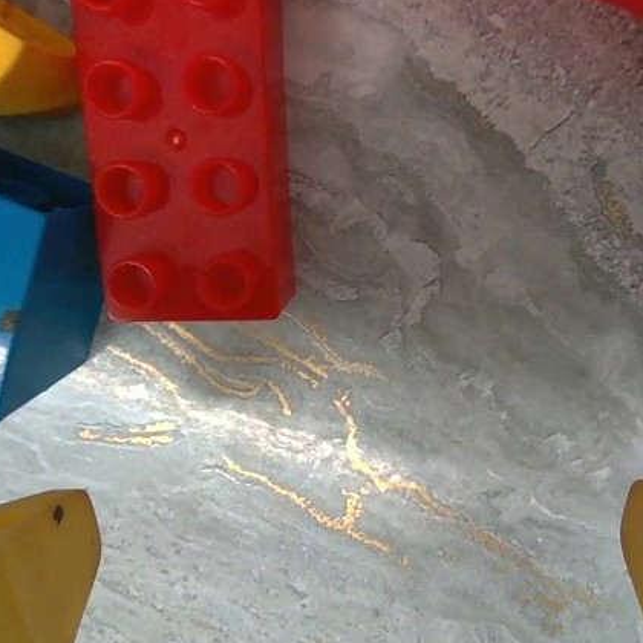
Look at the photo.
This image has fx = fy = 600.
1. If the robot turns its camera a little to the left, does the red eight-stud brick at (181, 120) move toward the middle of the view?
Yes
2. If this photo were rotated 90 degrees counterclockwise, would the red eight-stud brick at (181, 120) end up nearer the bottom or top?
Bottom
